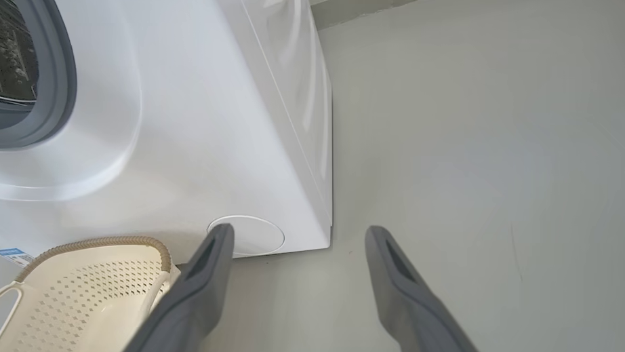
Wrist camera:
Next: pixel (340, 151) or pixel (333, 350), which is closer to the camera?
Pixel (333, 350) is in front.
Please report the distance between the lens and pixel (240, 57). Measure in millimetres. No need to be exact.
Somewhere near 254 millimetres.
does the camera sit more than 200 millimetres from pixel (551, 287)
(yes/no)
yes
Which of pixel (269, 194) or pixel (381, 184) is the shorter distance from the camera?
Pixel (269, 194) is nearer the lens.
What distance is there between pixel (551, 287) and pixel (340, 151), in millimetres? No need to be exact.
The distance is about 360 millimetres.
